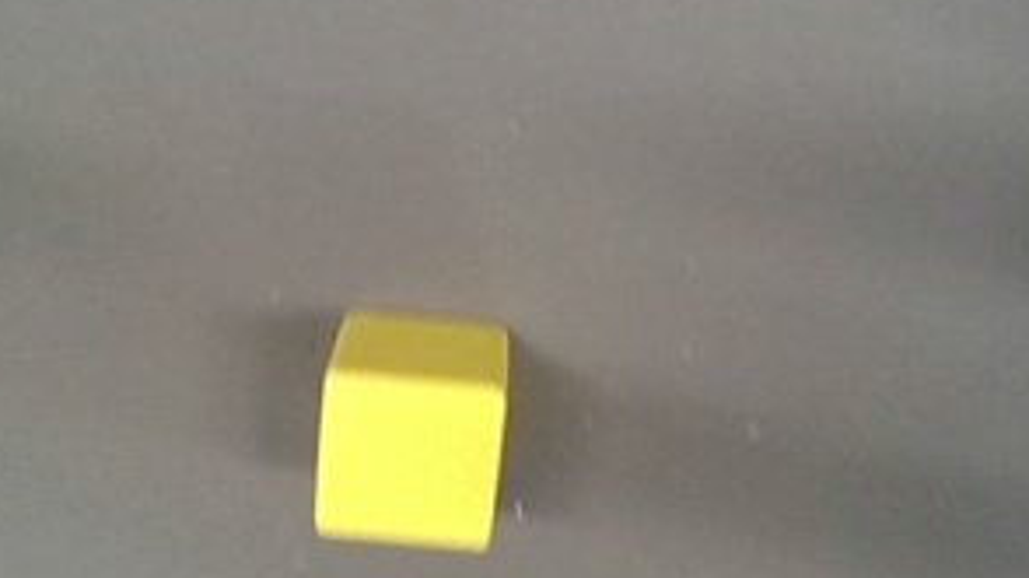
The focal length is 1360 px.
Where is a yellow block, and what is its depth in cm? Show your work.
Pixel: (414, 380)
Opposite edges: (401, 540), (423, 317)
Size in pixels = sqrt((423 - 401)**2 + (540 - 317)**2) = 224 px
Physical size ~ 6.6 cm
Distance from the camera = focal length * physical size / size in pixels = 1360 * 6.6 / 224 = 40.1 cm
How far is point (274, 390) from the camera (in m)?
0.42
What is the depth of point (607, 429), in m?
0.42
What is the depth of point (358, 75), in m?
0.39
